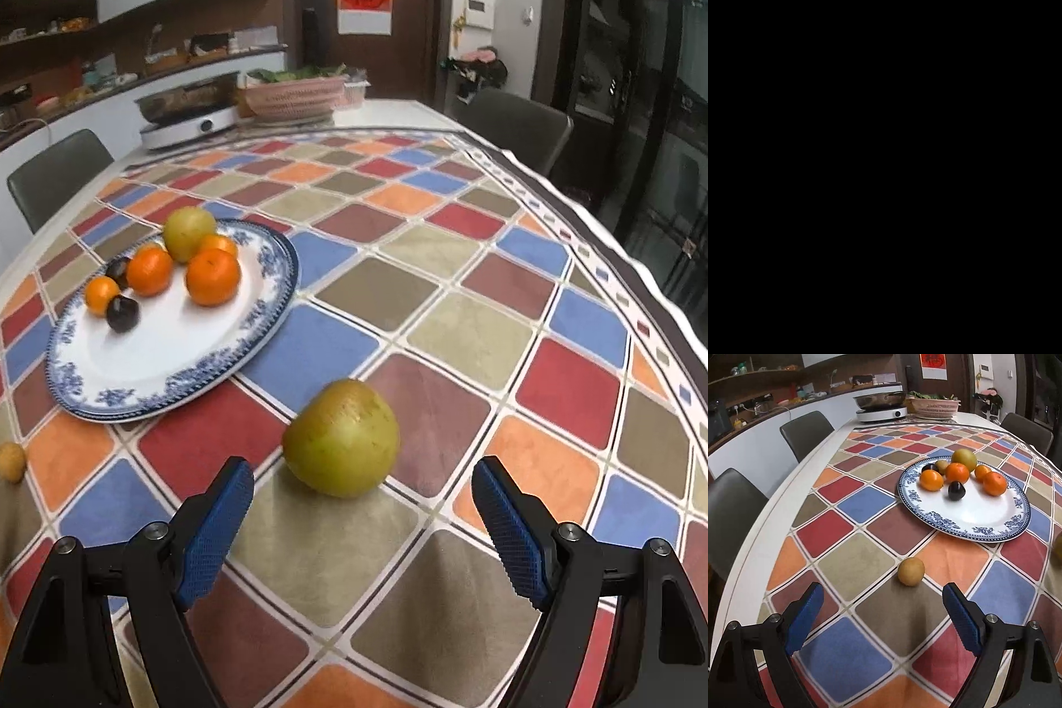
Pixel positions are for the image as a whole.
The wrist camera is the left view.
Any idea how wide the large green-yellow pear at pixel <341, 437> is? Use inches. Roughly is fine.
I'd say 2 inches.

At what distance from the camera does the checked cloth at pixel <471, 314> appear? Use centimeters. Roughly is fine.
It's 23 centimeters away.

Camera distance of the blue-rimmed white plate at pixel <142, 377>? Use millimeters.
It's roughly 187 millimeters from the lens.

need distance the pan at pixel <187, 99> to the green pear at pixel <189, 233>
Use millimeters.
Roughly 558 millimeters.

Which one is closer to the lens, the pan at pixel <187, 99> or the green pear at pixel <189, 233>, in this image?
It's the green pear.

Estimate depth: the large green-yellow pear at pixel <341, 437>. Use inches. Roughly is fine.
Estimated at 5 inches.

